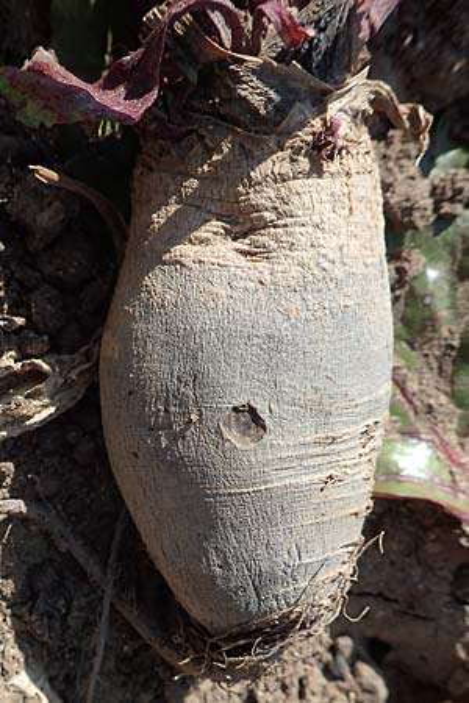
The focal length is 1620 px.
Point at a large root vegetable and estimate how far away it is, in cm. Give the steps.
Location: (250, 355)
Edge pixels: (241, 636), (269, 64)
Span in pixels = sqrt((269 - 241)^2 + (636 - 64)^2) = 573 px
Real span ≈ 18.0 cm
Depth = focal length * real span / span in pixels = 1620 * 18.0 / 573 = 50.9 cm
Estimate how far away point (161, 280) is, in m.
0.508
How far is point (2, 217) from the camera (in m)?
0.539
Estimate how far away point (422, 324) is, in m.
0.642
